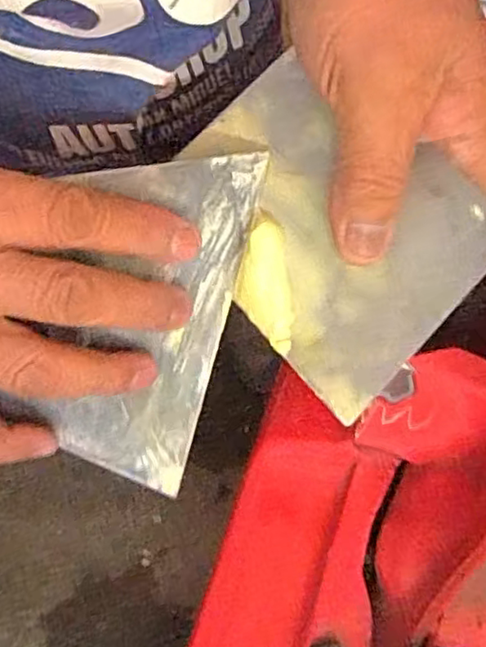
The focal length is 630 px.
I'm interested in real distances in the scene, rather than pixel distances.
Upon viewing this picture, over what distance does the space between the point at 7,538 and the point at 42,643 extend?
191 mm

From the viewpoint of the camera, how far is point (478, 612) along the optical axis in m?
0.293

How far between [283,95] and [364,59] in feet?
0.164

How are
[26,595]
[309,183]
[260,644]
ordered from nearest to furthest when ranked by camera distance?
[309,183]
[260,644]
[26,595]

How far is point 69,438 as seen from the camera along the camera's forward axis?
0.246 meters

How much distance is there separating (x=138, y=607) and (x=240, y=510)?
0.845m

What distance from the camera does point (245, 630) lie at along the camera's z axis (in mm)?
333

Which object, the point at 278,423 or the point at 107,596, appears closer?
the point at 278,423

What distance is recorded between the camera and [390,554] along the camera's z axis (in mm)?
317

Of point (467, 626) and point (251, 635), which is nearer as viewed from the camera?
point (467, 626)

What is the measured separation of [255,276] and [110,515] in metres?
0.992

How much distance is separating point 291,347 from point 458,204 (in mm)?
77

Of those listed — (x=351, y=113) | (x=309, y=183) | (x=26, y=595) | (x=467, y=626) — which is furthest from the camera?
(x=26, y=595)

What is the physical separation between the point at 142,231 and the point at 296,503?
196 millimetres

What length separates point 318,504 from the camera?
0.338 m

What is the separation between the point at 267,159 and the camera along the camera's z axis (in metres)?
0.235

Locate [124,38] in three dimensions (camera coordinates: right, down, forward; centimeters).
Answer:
(-4.4, -10.5, 23.4)

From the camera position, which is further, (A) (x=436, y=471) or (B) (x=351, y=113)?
(A) (x=436, y=471)

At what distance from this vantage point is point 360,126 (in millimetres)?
196

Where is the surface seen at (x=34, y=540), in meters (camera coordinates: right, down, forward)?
(-0.377, 0.393, 1.105)

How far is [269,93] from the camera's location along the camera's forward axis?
23.3cm

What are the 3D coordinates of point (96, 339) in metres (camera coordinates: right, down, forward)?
(-0.056, 0.006, 0.236)

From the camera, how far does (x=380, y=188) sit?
0.206m
